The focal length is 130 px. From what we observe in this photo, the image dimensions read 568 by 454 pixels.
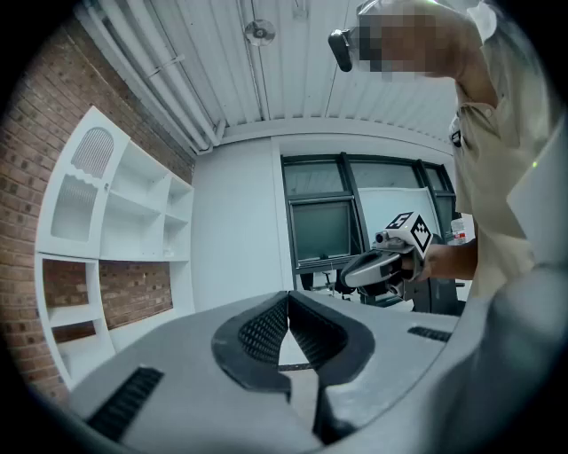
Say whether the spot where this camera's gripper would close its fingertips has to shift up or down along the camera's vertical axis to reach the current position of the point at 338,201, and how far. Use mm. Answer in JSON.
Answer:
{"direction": "up", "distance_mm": 398}

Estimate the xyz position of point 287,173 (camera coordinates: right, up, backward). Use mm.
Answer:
(31, 801, -1915)

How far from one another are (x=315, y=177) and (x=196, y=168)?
1681 mm

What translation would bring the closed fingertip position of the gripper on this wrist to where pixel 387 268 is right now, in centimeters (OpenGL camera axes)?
(16.2, -1.6, -7.9)

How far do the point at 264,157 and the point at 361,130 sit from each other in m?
1.420

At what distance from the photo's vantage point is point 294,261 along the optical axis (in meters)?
1.690

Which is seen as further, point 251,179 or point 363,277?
point 251,179

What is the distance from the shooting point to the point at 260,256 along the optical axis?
1.285 m

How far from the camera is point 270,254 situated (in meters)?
1.290

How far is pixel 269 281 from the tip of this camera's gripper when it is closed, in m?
1.232

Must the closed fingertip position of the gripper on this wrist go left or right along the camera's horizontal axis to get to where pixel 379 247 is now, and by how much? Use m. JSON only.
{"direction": "right", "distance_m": 0.185}

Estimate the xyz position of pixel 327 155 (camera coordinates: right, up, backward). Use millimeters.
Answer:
(635, 1108, -1887)

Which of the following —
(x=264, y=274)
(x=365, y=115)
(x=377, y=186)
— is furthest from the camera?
(x=377, y=186)

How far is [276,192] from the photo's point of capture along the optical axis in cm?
141.7

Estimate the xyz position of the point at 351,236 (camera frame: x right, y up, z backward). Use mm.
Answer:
(942, -132, -1807)

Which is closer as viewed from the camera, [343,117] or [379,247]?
[379,247]

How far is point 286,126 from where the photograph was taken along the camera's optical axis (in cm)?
150.2

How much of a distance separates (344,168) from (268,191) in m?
1.219

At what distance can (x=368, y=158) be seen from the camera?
189.0cm

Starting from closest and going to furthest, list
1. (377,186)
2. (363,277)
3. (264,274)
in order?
(363,277) → (264,274) → (377,186)

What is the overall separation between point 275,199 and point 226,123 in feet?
4.270

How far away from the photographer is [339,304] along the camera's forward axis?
0.073m

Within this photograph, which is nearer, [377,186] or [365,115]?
[365,115]

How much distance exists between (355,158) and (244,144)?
1.688m

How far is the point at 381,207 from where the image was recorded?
5.824 feet

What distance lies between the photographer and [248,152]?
5.099ft

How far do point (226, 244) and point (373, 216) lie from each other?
1.945 m
